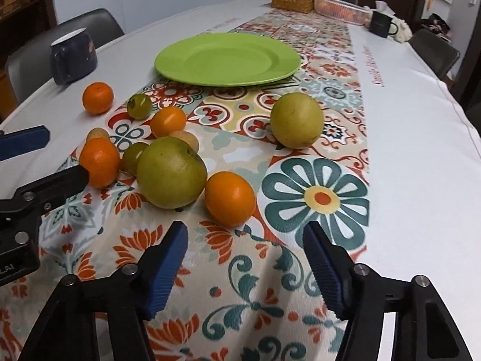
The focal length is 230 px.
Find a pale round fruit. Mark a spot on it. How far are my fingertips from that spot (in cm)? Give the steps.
Where the fingertips would meet: at (247, 226), depth: about 12.9 cm
Pale round fruit: at (295, 115), depth: about 17.3 cm
Forward = object depth - fingertip depth = 17.3 - 12.9 = 4.4 cm
Right of the fingertips: about 3.9 cm
Down from the fingertips: about -7.5 cm
Straight-line distance = sqrt(forward^2 + right^2 + down^2) = sqrt(4.4^2 + 3.9^2 + (-7.5)^2) = 9.5 cm
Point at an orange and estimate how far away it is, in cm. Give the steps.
Location: (230, 199)
Opposite edges: (211, 175), (246, 220)
Size in pixels = sqrt((246 - 211)^2 + (220 - 175)^2) = 57 px
Real size: about 3.6 cm
Distance from the camera = focal length * real size / size in pixels = 230 * 3.6 / 57 = 14.5 cm
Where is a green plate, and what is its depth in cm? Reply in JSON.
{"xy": [208, 59], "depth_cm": 32.5}
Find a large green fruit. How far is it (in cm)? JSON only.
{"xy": [171, 173], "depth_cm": 13.1}
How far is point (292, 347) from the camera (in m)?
0.097
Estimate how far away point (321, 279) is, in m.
0.085
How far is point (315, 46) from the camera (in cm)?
42.0
